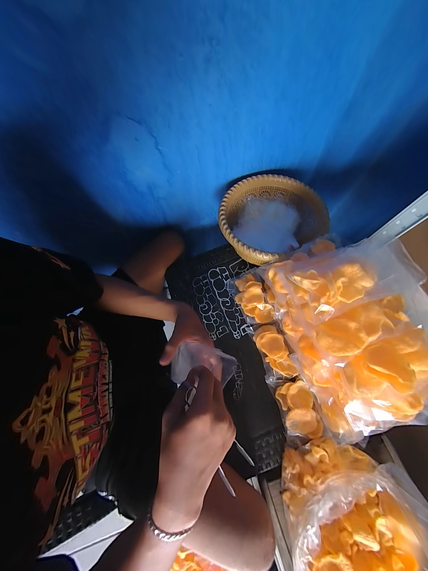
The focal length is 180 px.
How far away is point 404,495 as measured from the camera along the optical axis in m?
0.271

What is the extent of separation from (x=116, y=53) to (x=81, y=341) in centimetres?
42.7

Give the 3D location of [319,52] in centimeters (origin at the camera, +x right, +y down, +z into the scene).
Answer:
(19.4, -43.0, 33.5)

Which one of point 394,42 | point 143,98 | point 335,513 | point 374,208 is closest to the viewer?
point 335,513

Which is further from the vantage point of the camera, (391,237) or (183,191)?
(183,191)

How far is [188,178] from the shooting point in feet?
1.540

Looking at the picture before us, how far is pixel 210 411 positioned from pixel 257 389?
0.894ft

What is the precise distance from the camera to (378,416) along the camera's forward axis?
0.268m

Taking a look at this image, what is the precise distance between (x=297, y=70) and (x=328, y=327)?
0.465 m

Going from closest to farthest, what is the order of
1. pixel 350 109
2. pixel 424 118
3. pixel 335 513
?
pixel 335 513
pixel 350 109
pixel 424 118

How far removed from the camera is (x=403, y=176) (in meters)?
0.645

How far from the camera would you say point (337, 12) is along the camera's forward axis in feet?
0.999

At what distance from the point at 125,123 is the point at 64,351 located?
40.4cm

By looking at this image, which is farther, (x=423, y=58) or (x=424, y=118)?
(x=424, y=118)

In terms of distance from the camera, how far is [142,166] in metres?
0.403

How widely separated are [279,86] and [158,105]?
9.16 inches

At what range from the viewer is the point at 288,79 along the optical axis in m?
0.341

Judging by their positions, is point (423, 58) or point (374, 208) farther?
point (374, 208)

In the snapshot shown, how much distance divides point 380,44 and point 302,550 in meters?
0.858

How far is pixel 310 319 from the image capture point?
0.317 m

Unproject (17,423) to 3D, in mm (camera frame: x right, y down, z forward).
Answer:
(-206, 144, 191)

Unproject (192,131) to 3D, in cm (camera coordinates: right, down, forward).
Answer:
(-4.3, -31.5, 37.3)

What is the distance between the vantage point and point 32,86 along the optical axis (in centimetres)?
25.5
